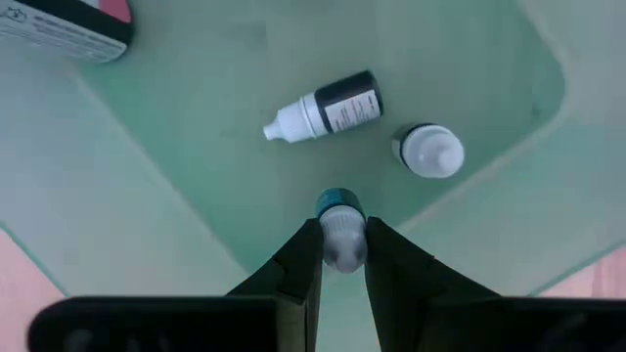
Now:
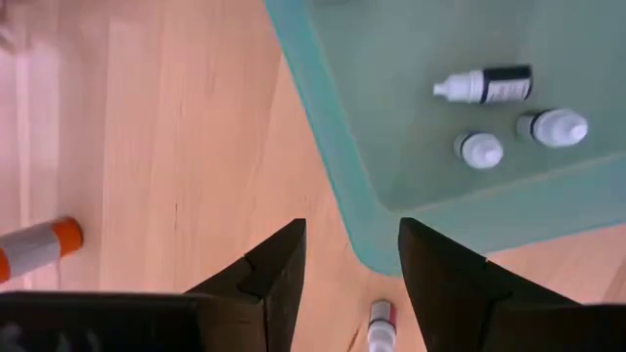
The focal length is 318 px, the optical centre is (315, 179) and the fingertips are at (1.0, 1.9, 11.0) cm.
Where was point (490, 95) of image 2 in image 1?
[333, 122]
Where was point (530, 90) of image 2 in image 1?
[381, 103]
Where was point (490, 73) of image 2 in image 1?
[323, 94]
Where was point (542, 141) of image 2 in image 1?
[416, 173]
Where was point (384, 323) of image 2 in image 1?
out of view
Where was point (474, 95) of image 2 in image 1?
[315, 127]
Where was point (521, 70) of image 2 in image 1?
[360, 79]
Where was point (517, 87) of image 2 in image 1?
[363, 103]
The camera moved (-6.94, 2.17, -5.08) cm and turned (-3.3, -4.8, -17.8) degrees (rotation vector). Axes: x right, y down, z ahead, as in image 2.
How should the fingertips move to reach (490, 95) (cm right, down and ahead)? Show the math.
In image 1: (333, 122)
Lens distortion: small
Without the rotation = (333, 122) rotated by (3.3, 4.8, 17.8) degrees = (380, 115)
Parallax in x = 380 − 490 = -110 px
Pixels from centre = 380 − 315 = 65 px
Depth = (focal length × move right − pixels from centre × move ahead) / parallax = (318 × (-6.94) − 65 × (-5.08)) / (-110) = (-2206.92 − (-330.2)) / (-110) = -1876.72 / (-110) = 17.1 cm
Right of the camera = (x − centre x) × depth / focal length = (490 − 315) × 17.1 / 318 = 9.4 cm
Down from the camera = (y − centre y) × depth / focal length = (95 − 179) × 17.1 / 318 = -4.5 cm
From the fingertips = (right, down, depth) − fingertips = (9.4, -4.5, 17.1) − (1.0, 1.9, 11.0) = (8.4, -6.4, 6.1) cm
Is that point where the fingertips would close? no
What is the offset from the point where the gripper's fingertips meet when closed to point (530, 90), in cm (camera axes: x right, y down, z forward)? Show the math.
In image 1: (381, 103)
Lens distortion: small
Without the rotation = (381, 103) rotated by (3.3, 4.8, 17.8) degrees = (434, 111)
Parallax in x = 434 − 530 = -96 px
Pixels from centre = 434 − 315 = 119 px
Depth = (focal length × move right − pixels from centre × move ahead) / parallax = (318 × (-6.94) − 119 × (-5.08)) / (-96) = (-2206.92 − (-604.52)) / (-96) = -1602.4 / (-96) = 16.7 cm
Right of the camera = (x − centre x) × depth / focal length = (530 − 315) × 16.7 / 318 = 11.3 cm
Down from the camera = (y − centre y) × depth / focal length = (90 − 179) × 16.7 / 318 = -4.7 cm
From the fingertips = (right, down, depth) − fingertips = (11.3, -4.7, 16.7) − (1.0, 1.9, 11.0) = (10.3, -6.6, 5.7) cm
Is that point where the fingertips would close? no
